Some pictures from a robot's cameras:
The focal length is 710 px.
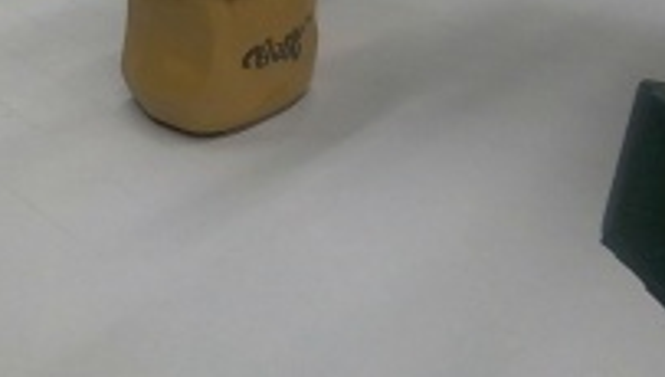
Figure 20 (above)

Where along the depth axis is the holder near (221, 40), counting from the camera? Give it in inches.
The photo places the holder near (221, 40) at a depth of 10.1 inches.

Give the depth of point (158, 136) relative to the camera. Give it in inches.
Measured from the camera, point (158, 136) is 11.1 inches away.

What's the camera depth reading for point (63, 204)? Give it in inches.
Point (63, 204) lies at roughly 9.4 inches from the camera.

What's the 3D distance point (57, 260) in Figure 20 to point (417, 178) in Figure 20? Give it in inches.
The actual distance between point (57, 260) in Figure 20 and point (417, 178) in Figure 20 is close to 5.2 inches.

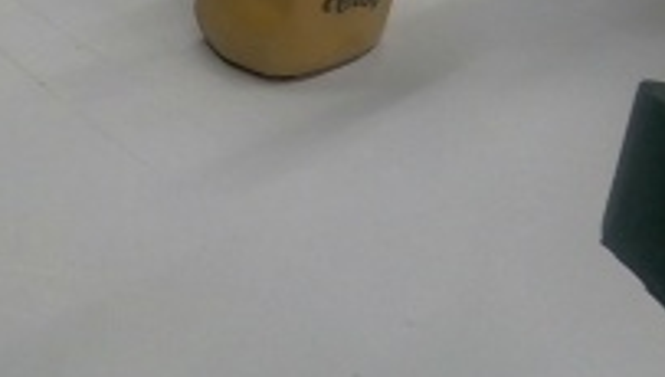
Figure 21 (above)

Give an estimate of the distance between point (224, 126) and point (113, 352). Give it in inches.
A string stretched from point (224, 126) to point (113, 352) would measure 4.1 inches.

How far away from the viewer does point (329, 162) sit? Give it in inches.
In this image, the depth of point (329, 162) is roughly 9.7 inches.

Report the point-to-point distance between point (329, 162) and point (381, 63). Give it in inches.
The real-world distance between point (329, 162) and point (381, 63) is approximately 3.0 inches.

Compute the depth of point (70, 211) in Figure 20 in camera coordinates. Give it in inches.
The distance between the lens and point (70, 211) in Figure 20 is 9.4 inches.

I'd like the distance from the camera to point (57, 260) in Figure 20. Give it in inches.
Judging by eye, point (57, 260) in Figure 20 is 8.6 inches from the camera.

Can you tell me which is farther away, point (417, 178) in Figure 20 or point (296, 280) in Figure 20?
Of the two, point (417, 178) in Figure 20 and point (296, 280) in Figure 20, the farther is point (417, 178) in Figure 20.

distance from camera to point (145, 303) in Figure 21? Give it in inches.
The distance between the camera and point (145, 303) in Figure 21 comes out to 7.3 inches.

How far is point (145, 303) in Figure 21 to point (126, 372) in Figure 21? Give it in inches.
A straight line from point (145, 303) in Figure 21 to point (126, 372) in Figure 21 would be 0.9 inches long.

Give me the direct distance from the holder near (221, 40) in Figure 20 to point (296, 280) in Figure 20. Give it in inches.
The distance separating the holder near (221, 40) in Figure 20 and point (296, 280) in Figure 20 is roughly 3.7 inches.

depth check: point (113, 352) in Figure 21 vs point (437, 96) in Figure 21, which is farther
Comparing point (437, 96) in Figure 21 and point (113, 352) in Figure 21, the more distant object is point (437, 96) in Figure 21.

